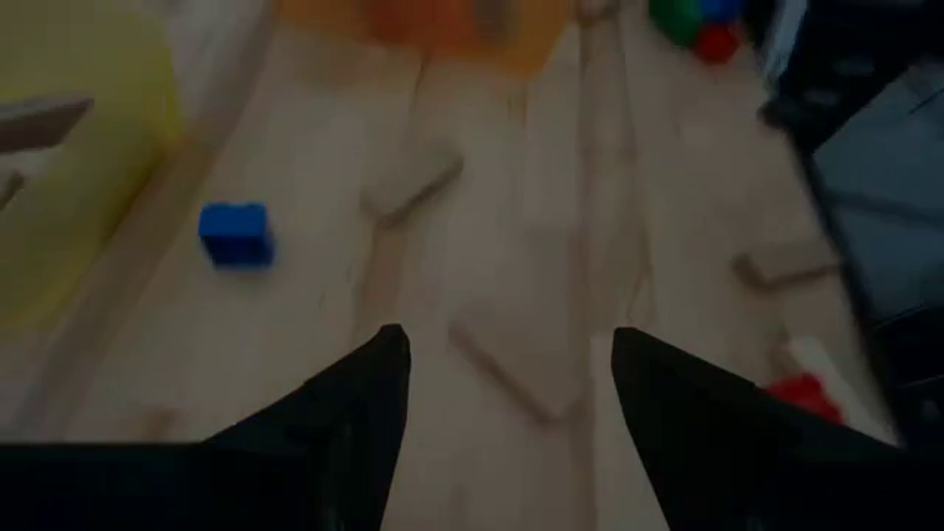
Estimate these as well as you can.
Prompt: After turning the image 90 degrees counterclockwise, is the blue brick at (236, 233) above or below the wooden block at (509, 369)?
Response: below

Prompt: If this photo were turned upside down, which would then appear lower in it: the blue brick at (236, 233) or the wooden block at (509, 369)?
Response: the blue brick

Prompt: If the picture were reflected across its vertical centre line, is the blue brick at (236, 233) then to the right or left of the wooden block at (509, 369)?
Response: right

